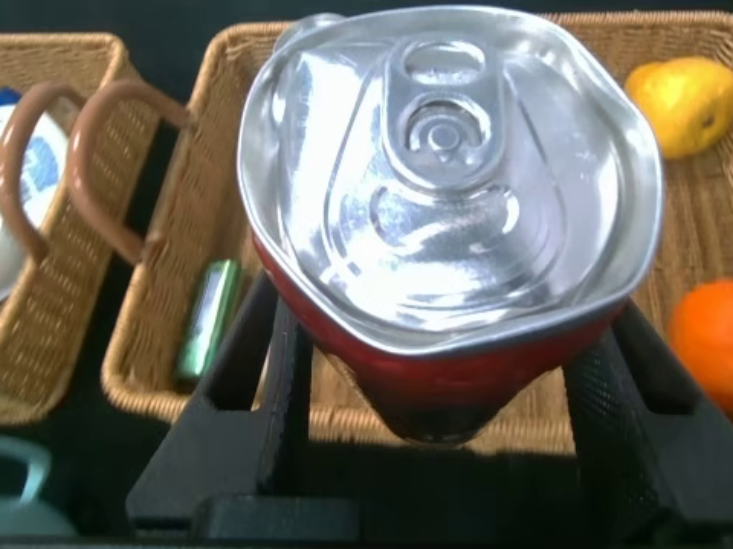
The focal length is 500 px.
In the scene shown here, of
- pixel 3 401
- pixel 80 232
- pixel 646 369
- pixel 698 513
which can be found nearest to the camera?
pixel 698 513

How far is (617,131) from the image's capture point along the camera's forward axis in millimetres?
84

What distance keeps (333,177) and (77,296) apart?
33.5cm

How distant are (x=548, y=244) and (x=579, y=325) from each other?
0.014 m

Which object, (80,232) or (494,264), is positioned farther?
(80,232)

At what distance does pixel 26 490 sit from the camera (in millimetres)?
295

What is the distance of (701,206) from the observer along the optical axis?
1.104 feet

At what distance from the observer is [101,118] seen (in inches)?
11.63

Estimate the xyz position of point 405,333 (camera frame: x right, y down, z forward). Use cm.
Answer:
(0.6, 0.9, 7.6)

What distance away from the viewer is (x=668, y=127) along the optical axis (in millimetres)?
318

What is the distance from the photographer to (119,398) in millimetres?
269

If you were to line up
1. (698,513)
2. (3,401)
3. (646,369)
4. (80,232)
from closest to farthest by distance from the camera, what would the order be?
(698,513) → (646,369) → (3,401) → (80,232)

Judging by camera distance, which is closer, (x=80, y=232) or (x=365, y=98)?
(x=365, y=98)

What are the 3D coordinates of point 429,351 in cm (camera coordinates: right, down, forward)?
(1.0, 1.2, 7.5)

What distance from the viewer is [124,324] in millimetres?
290

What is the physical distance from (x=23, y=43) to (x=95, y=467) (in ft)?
1.107

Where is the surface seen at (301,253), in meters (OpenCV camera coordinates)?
(-0.010, -0.003, 0.081)

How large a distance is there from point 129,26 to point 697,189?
534 millimetres

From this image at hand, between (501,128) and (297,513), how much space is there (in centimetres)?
6.9

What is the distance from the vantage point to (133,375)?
28.7 cm

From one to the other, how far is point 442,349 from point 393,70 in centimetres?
5.0

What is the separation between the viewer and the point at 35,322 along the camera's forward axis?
32.1cm
